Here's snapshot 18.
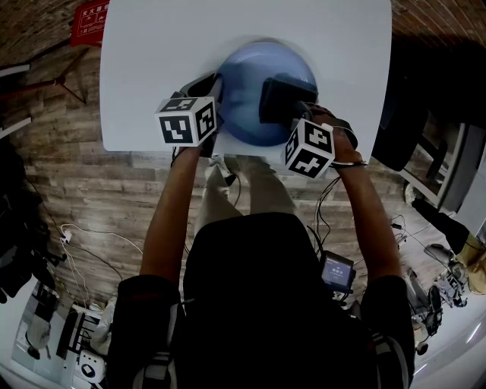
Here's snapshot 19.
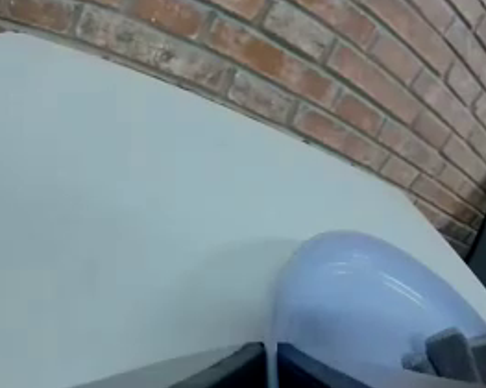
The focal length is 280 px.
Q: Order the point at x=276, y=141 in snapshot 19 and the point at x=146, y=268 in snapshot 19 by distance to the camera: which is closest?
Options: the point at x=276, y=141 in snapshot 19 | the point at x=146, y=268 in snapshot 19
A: the point at x=146, y=268 in snapshot 19
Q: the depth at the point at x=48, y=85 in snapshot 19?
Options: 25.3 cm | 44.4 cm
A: 25.3 cm
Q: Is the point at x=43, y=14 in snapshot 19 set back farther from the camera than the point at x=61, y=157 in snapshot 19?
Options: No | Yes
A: Yes
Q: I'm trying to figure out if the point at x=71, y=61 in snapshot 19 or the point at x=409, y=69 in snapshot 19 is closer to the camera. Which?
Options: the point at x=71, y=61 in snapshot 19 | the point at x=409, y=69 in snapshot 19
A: the point at x=71, y=61 in snapshot 19
